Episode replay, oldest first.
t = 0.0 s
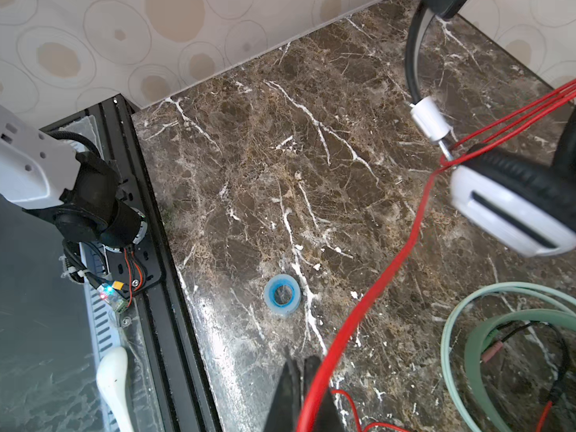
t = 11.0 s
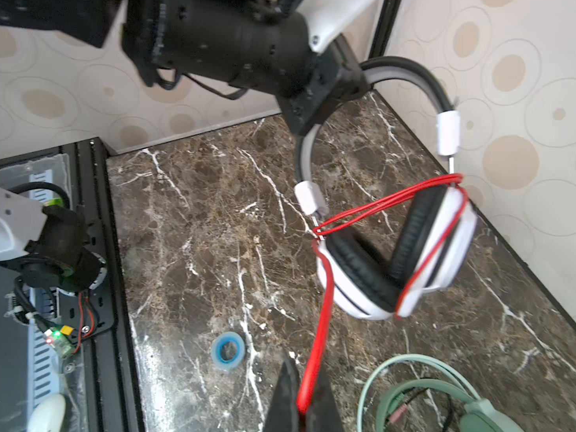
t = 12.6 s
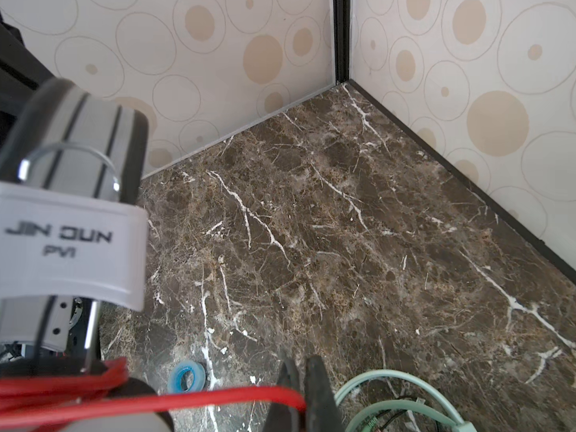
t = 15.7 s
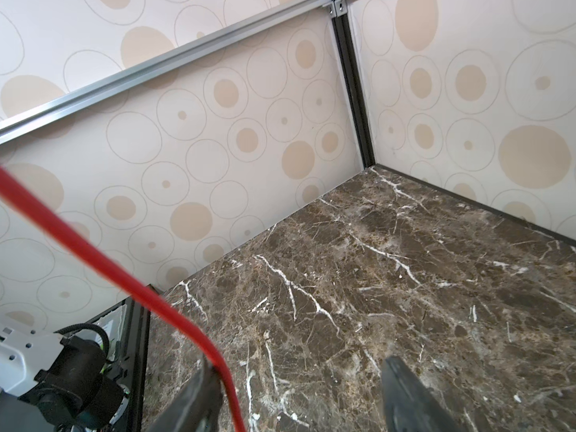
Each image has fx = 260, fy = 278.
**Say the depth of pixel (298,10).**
approximately 23.8 inches

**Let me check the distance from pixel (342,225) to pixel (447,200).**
approximately 9.1 inches

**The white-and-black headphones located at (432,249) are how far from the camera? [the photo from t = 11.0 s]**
approximately 8.2 inches

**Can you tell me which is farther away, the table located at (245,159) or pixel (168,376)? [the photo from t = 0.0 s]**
the table located at (245,159)

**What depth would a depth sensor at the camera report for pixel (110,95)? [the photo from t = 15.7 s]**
approximately 21.3 inches

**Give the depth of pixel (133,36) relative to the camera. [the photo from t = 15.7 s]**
approximately 21.5 inches

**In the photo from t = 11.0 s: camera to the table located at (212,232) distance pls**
approximately 20.4 inches

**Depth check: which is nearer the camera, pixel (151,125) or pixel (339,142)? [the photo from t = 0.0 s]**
pixel (339,142)

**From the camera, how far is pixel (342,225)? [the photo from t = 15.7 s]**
approximately 24.6 inches

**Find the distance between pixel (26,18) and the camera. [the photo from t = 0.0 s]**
approximately 17.5 inches

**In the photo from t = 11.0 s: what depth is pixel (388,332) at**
approximately 17.2 inches

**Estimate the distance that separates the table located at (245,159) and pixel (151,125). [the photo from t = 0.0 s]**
approximately 8.4 inches

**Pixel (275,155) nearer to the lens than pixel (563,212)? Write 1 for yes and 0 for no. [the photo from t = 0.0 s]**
0

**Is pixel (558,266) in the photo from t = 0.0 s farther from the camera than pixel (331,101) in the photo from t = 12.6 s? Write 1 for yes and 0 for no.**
0

